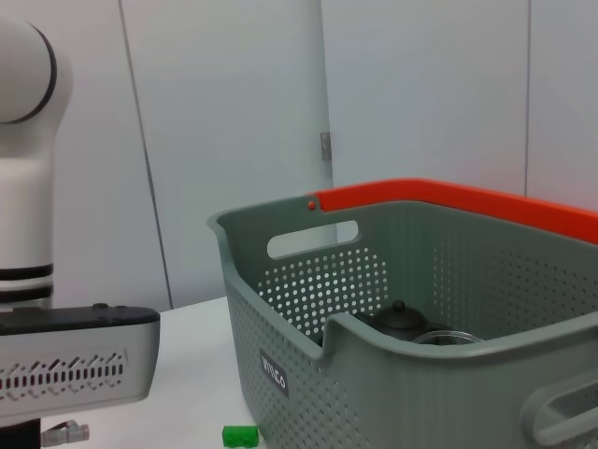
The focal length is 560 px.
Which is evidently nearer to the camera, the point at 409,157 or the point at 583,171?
the point at 583,171

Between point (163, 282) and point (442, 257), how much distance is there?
0.419 metres

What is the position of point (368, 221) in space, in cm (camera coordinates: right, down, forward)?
(7.0, -0.8, 61.4)

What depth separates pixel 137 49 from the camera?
71.7 cm

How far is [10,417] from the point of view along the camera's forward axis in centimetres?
33.7

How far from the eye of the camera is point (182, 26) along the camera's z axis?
2.379ft

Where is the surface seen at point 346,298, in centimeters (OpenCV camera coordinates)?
(4.6, 7.8, 62.6)

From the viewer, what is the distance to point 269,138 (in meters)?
0.804

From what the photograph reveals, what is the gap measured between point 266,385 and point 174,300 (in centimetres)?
41.3

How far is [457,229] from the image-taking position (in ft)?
1.857

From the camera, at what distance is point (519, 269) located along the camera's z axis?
0.501 m

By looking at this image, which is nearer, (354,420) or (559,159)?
(354,420)

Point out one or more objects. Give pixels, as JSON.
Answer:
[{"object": "small green block", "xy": [240, 436]}]

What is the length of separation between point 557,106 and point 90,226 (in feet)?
1.921

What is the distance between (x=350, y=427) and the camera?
327 mm

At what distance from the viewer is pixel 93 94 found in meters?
0.717

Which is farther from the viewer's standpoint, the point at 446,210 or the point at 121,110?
the point at 121,110

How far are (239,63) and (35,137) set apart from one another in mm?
437
